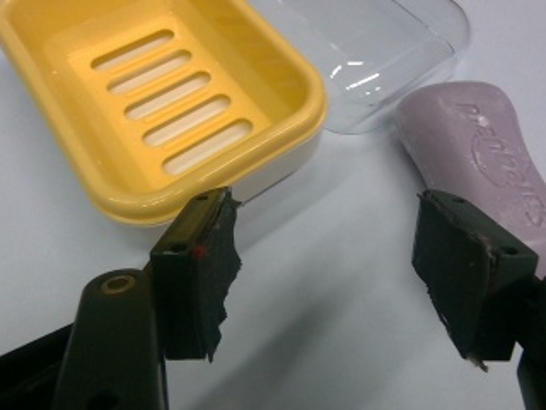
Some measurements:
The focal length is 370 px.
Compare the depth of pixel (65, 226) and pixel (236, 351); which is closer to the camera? Pixel (236, 351).
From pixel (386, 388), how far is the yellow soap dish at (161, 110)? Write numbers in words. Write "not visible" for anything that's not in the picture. Fourteen centimetres.
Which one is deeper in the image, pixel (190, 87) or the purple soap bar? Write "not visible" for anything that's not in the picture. Pixel (190, 87).
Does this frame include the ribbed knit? No.
